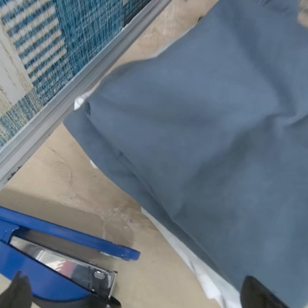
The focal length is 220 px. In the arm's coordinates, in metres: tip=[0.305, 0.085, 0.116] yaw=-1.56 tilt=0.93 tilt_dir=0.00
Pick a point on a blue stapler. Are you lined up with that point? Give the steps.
Blue stapler: pixel (40, 253)
Where the gripper would land if it went straight down: (131, 283)
Error right in the picture ≈ -0.075 m
Error up in the picture ≈ 0.021 m
Picture right, in the arm's axes = (cos(yaw), sin(yaw)) = (cos(-1.56), sin(-1.56)) = (0.011, -1.000)
Picture up, in the arm's axes = (-sin(yaw), cos(yaw)) = (1.000, 0.011)
Move = error right * picture right + error up * picture up = -0.075 * (0.011, -1.000) + 0.021 * (1.000, 0.011) = (0.020, 0.075) m
Target = tip + move = (0.305, 0.085) + (0.020, 0.075) = (0.325, 0.160) m
Length of the move = sqrt(0.020^2 + 0.075^2) = 0.078 m
Lined up (within 0.02 m)? 0.078 >= 0.02, so no
